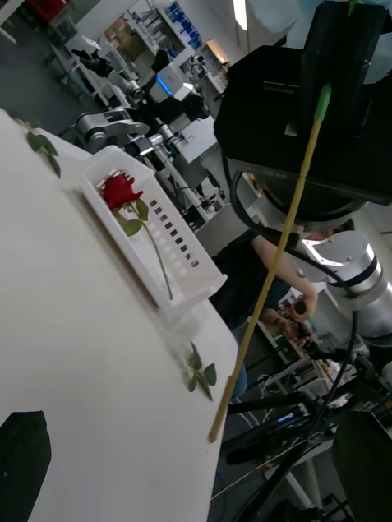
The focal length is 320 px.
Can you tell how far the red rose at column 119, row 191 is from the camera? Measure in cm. approx. 71.5 centimetres
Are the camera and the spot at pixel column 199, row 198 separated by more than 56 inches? yes
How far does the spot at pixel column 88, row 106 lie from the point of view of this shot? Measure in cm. approx. 504.6 centimetres
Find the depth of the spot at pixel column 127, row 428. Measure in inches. approx. 14.5 inches
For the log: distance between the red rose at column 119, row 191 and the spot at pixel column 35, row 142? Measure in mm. approx. 187 millimetres
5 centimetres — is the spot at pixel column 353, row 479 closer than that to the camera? no
